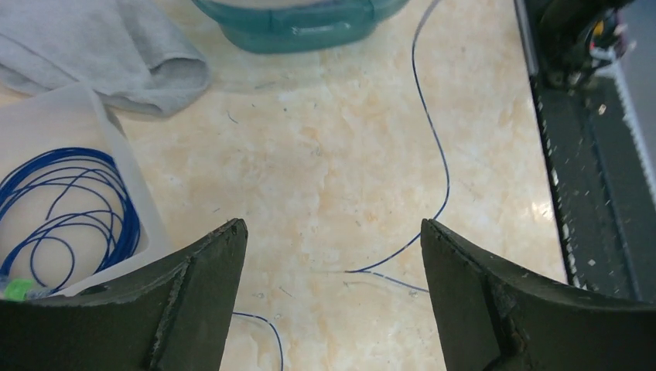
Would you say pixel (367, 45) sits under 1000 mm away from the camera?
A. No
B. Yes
B
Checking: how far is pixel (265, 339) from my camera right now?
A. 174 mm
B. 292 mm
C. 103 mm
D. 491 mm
B
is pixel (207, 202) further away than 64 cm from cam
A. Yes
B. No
B
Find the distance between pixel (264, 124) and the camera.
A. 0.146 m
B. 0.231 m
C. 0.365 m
C
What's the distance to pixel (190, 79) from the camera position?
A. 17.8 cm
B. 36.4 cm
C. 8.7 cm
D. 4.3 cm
B
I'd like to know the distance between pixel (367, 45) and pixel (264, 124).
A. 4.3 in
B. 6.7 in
B
